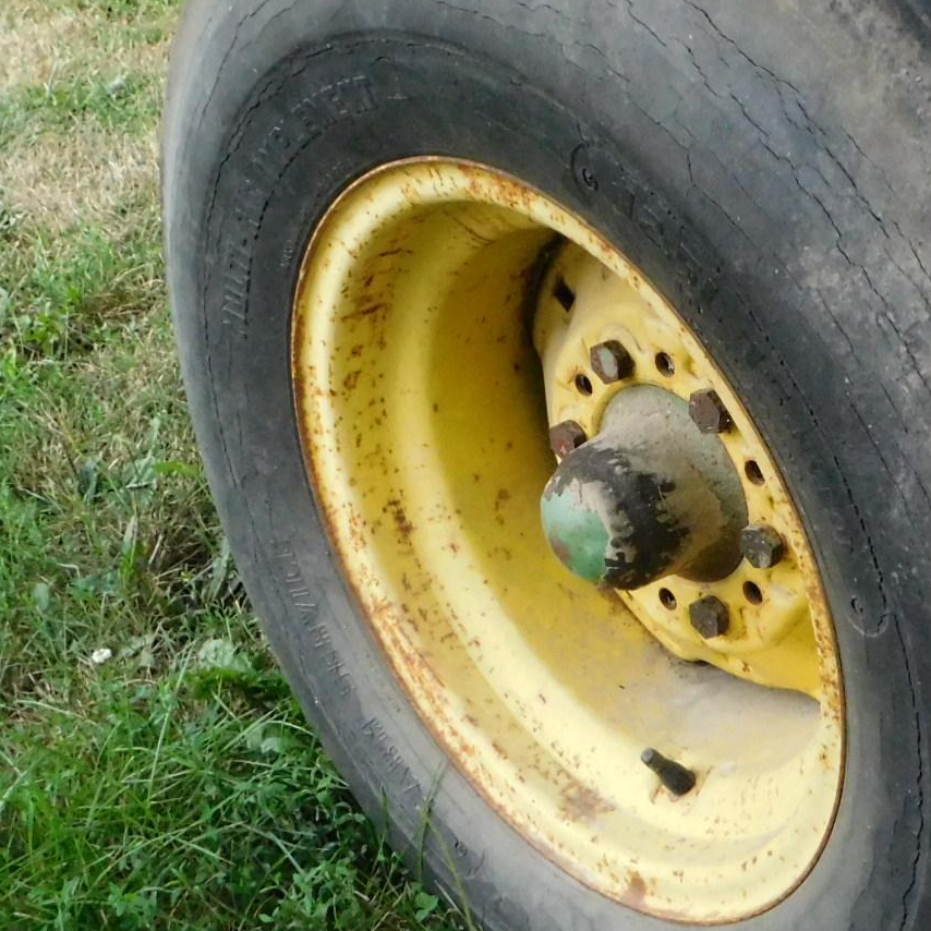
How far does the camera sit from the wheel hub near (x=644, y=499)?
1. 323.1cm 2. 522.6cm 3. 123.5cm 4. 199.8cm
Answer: 3
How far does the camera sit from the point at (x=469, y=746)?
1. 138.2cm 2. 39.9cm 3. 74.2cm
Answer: 1
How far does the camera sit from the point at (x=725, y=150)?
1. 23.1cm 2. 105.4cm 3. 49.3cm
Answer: 2
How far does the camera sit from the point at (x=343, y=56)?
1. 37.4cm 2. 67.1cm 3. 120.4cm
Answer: 3
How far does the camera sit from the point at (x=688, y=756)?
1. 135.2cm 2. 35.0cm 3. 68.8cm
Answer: 1
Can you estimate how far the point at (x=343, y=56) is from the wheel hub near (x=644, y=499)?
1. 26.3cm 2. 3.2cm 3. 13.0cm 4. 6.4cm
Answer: 1
